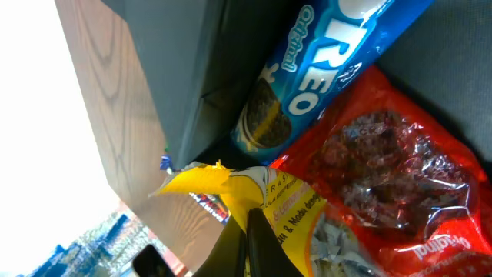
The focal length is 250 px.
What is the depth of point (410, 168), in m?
0.133
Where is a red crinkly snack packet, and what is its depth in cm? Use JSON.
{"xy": [398, 176], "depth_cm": 13.8}
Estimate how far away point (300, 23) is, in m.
0.117
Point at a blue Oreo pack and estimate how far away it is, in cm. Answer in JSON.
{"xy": [344, 31], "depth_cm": 10.8}
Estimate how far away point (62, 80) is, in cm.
47.4
